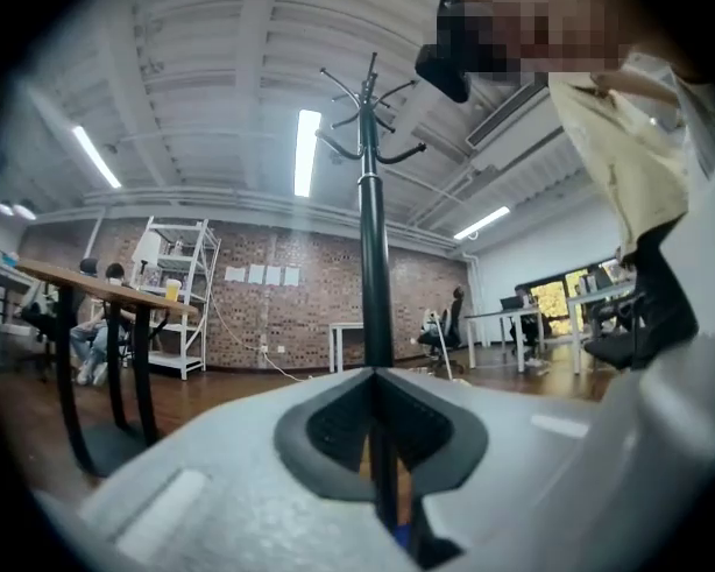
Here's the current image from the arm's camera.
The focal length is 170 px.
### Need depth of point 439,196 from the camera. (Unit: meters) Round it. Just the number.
2.4

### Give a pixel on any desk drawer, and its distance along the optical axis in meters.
Not in frame

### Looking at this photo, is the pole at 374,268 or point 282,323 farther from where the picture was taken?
point 282,323

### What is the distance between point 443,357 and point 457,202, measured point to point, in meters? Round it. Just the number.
2.5

